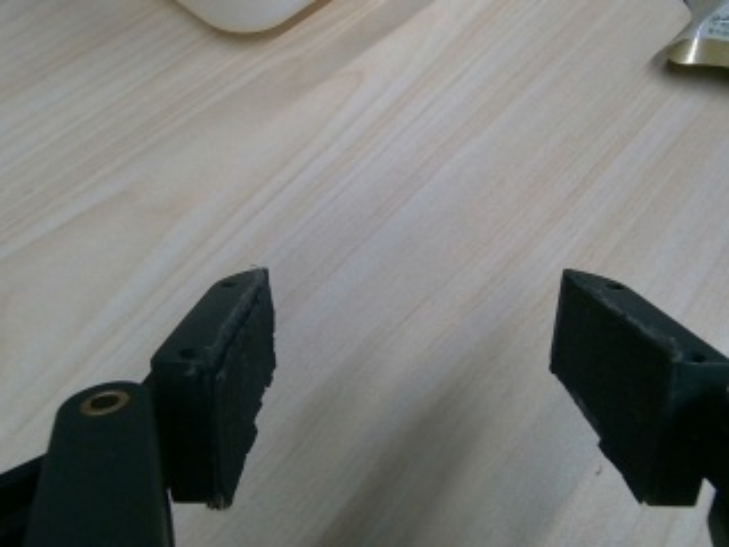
Roughly how far is pixel (x=30, y=377) from pixel (x=249, y=324) in the actual scene?
=> Around 86 mm.
Roughly how far is pixel (x=331, y=322) from pixel (x=14, y=74) in the actual scene?
=> Around 151 mm.
Roughly how far is pixel (x=723, y=142) from pixel (x=639, y=445) in the actual scene?
=> Around 140 mm.
Which is further off, pixel (x=30, y=377) or pixel (x=723, y=142)?
=> Pixel (x=723, y=142).
Give me the range from the camera to pixel (x=249, y=324).
=> Around 84 mm.
